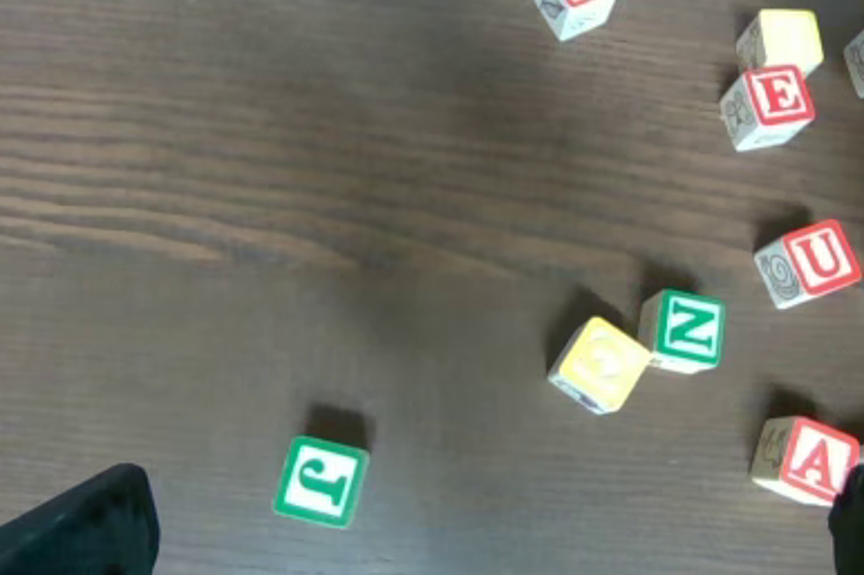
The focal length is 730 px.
Give me the width of the cube at pixel (809, 265), please. Answer in mm.
Answer: Roughly 40 mm.
Let me know the depth of the cube at pixel (809, 265). Answer in mm.
Answer: The cube at pixel (809, 265) sits about 328 mm away.
